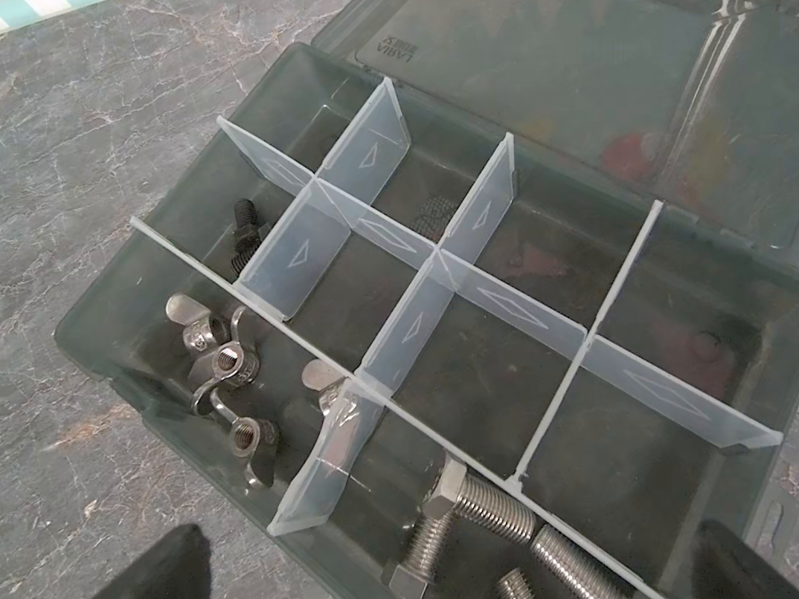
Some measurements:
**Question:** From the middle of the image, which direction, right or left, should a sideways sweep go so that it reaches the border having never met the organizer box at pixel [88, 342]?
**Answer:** right

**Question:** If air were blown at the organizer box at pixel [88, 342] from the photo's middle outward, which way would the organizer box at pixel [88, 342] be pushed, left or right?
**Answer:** left

